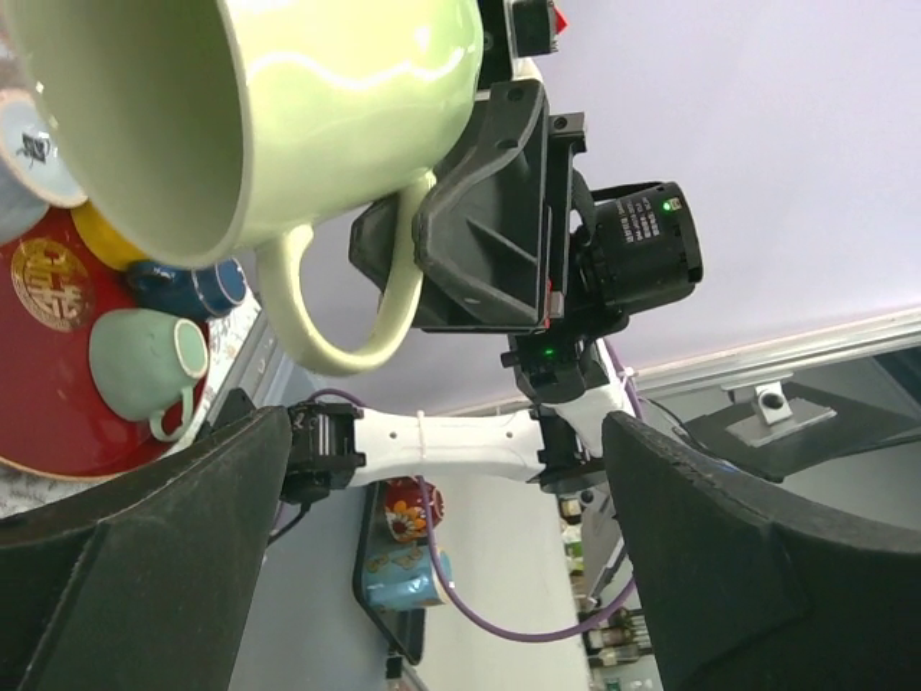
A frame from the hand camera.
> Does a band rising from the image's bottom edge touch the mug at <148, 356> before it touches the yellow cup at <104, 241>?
Yes.
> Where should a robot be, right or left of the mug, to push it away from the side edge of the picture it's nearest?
Left.
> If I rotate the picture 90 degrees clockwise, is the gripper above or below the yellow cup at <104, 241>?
Below.
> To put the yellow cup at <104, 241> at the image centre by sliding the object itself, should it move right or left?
Right.
